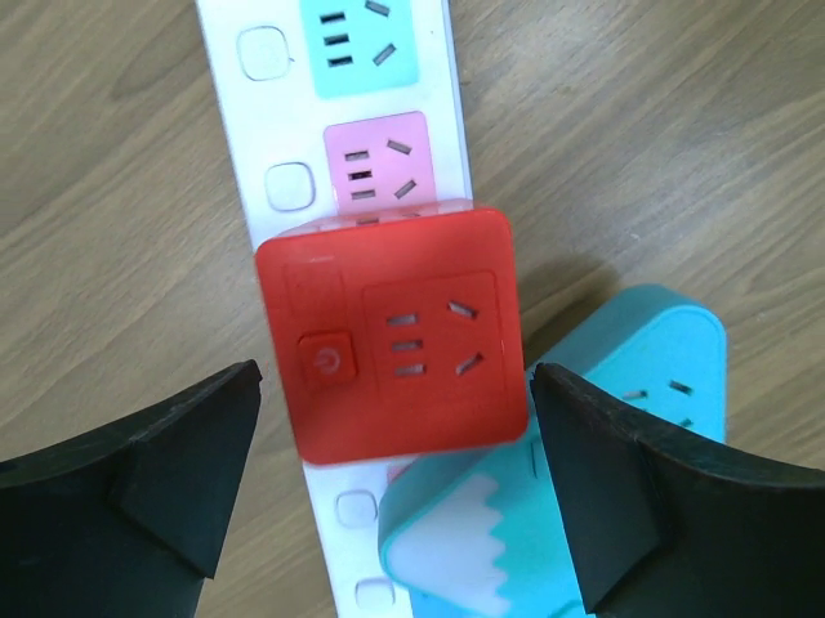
A crop window starts centred on the image; to bring it closer to the long white strip, should it slide right or left?
Options: left | right
left
Which has less clearance from the photo's bottom edge, the red cube plug or the long white strip?
Options: the red cube plug | the long white strip
the red cube plug
Panning which way, left or right, would carry the long white strip out of view before it ever reaches the centre?
Options: right | left
right
